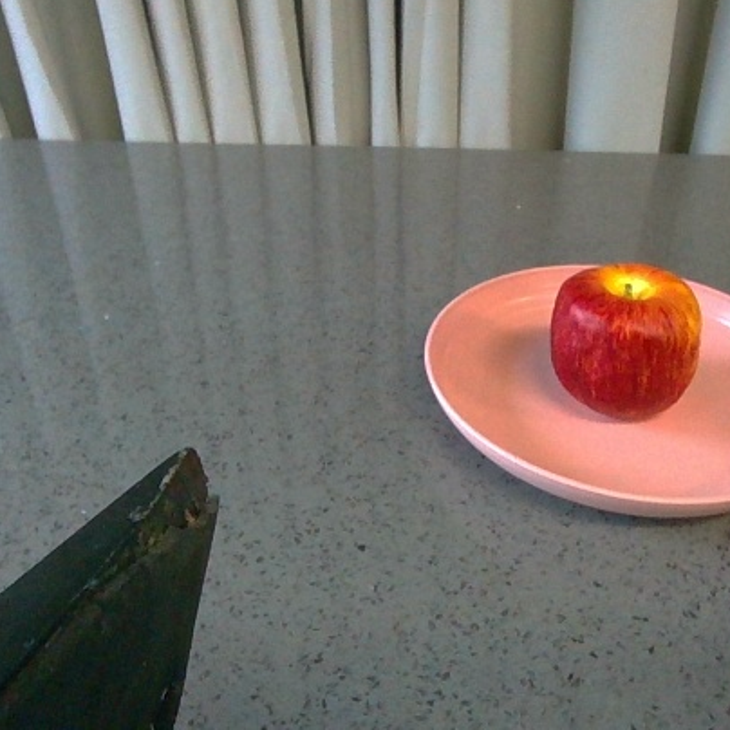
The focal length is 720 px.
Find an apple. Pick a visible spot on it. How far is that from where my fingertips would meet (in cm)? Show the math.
Where the fingertips would meet: pixel (494, 458), depth ≈ 10.2 cm
Apple: pixel (626, 318), depth ≈ 31.1 cm
Forward = object depth - fingertip depth = 31.1 - 10.2 = 20.9 cm
Right of the fingertips ≈ 7.5 cm
Down from the fingertips ≈ -1.6 cm
Straight-line distance = √(forward² + right² + down²) = √(20.9² + 7.5² + (-1.6)²) = 22.3 cm
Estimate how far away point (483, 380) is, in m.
0.368
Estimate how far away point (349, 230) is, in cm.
55.7
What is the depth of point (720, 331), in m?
0.397
